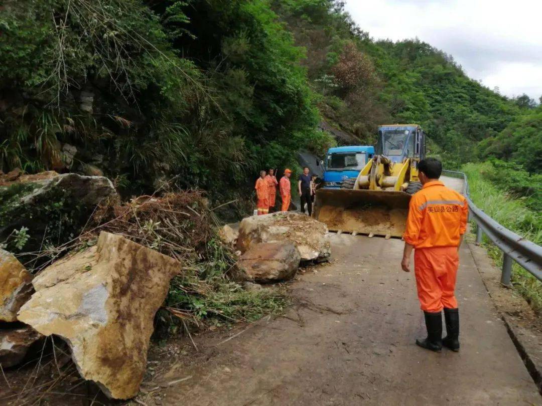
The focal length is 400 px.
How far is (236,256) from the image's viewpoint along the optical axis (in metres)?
5.42

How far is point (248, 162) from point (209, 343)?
918 centimetres

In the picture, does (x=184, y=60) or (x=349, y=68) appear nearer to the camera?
(x=184, y=60)

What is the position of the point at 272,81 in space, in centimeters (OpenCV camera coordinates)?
(5, -380, 1257)

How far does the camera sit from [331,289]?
18.0 feet

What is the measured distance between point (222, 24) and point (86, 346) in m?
10.3

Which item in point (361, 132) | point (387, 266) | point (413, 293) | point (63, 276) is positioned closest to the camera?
point (63, 276)

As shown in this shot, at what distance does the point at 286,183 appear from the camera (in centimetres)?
1220

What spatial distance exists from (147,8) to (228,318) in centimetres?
702

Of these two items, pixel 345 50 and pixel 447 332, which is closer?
pixel 447 332

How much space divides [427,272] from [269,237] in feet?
11.7

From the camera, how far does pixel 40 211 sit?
386cm

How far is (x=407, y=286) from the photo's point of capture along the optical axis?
561cm

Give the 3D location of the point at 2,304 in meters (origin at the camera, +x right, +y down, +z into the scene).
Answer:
(-2.16, 0.82, 3.25)

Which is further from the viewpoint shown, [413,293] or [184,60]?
[184,60]

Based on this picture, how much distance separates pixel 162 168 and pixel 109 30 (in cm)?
287

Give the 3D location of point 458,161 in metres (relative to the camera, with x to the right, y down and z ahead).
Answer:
(20.68, -4.61, 44.28)

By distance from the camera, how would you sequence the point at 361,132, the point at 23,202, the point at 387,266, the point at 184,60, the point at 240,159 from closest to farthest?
the point at 23,202
the point at 387,266
the point at 184,60
the point at 240,159
the point at 361,132

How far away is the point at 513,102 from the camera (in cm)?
7744

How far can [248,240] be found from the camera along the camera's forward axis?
7082 millimetres

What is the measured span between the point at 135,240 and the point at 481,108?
72.6 m

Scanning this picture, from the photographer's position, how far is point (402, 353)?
361 cm

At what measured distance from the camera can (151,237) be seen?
13.0ft
